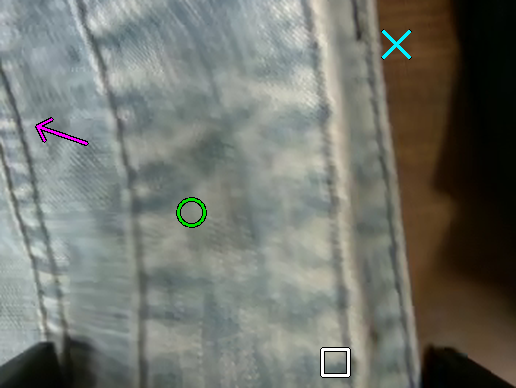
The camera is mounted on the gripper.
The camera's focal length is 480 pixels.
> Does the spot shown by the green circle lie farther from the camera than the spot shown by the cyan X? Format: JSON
{"result": false}
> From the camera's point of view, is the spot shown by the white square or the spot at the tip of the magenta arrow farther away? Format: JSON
{"result": "spot at the tip of the magenta arrow"}
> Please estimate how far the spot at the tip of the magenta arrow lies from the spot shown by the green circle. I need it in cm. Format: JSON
{"result_cm": 4}
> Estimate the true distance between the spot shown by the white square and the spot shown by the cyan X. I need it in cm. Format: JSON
{"result_cm": 8}
